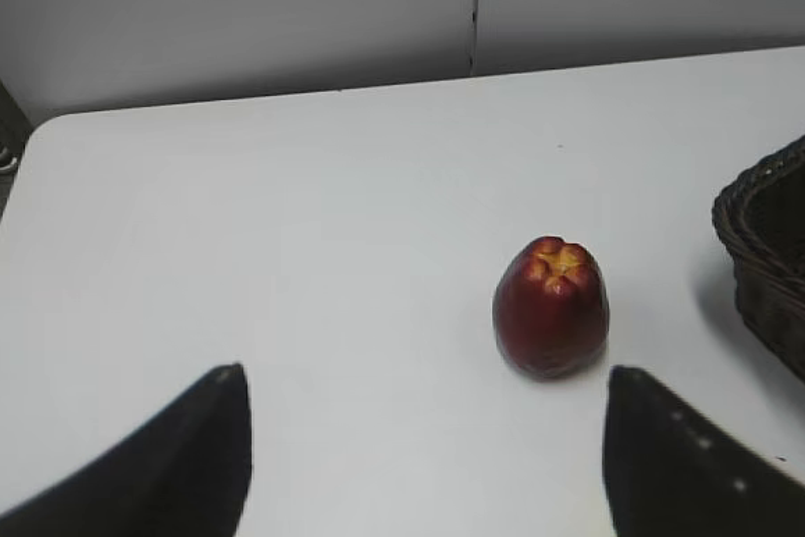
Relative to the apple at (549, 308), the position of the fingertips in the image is lower.
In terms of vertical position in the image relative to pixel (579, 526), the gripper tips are further up.
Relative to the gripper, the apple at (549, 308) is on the right.
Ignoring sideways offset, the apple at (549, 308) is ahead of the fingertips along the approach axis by 0.25 m.
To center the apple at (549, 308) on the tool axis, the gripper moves 0.08 m right and 0.11 m down.
